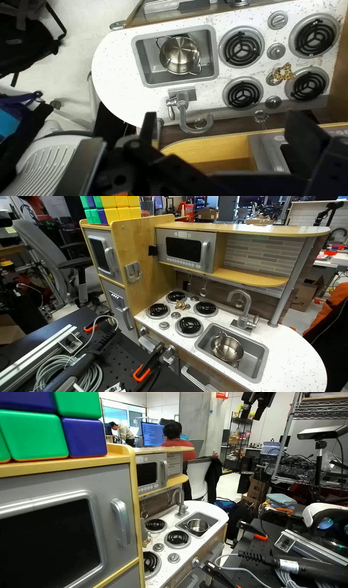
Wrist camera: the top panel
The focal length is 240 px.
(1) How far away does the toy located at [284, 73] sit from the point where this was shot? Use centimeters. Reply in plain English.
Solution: In camera coordinates, the toy located at [284, 73] has a depth of 74.1 cm.
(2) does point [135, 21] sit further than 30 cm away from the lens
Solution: Yes
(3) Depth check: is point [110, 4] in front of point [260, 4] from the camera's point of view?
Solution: No
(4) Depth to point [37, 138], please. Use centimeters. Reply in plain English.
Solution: Point [37, 138] is at a depth of 118.5 cm.
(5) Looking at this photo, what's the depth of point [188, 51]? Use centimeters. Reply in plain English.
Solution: The distance from the camera to point [188, 51] comes out to 73.6 cm.
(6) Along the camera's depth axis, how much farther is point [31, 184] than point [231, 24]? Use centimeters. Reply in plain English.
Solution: Compared with point [231, 24], point [31, 184] is farther from the lens by 35.0 cm.
